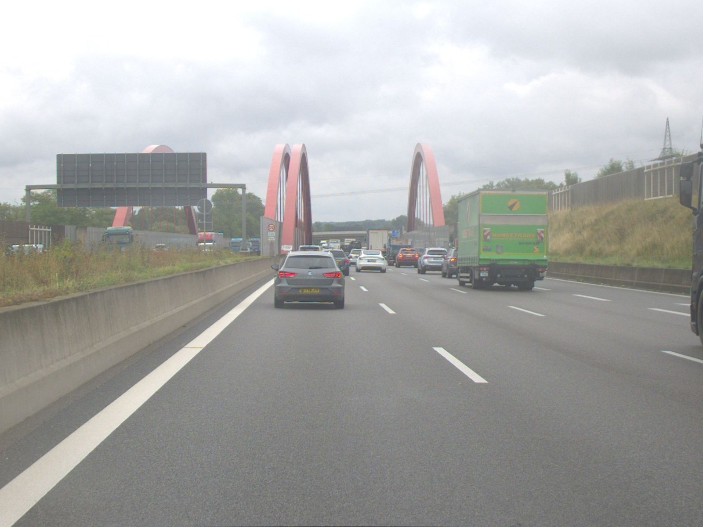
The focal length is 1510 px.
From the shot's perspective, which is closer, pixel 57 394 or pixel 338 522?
pixel 338 522

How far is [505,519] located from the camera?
8595mm

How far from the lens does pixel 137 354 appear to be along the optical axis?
771 inches

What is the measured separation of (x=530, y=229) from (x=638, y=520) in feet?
152

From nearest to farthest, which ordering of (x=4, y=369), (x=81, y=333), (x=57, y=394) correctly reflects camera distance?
(x=4, y=369) < (x=57, y=394) < (x=81, y=333)

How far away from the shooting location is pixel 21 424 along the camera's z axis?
12.1 metres

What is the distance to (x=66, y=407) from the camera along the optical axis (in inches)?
554

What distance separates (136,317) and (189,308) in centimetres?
778

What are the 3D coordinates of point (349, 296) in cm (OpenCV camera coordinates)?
(-6, 76, 3450)

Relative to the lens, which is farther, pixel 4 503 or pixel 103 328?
pixel 103 328

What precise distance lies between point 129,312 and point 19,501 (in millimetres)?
10959

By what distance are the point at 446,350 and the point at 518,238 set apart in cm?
3247

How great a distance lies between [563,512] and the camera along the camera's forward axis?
348 inches

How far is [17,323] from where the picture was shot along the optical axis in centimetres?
1266

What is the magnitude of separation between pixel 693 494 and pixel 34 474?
4.30 metres

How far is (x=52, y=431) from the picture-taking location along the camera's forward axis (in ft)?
40.0

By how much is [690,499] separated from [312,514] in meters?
2.42

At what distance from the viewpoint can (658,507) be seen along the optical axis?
29.3 ft

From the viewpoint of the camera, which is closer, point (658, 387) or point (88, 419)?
point (88, 419)

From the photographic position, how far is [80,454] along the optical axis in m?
10.8

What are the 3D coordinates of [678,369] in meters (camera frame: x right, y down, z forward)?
(4.25, 1.38, 19.67)

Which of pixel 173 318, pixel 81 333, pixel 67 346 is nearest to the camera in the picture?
pixel 67 346

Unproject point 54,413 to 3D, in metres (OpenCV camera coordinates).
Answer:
(-2.64, 1.33, 13.37)
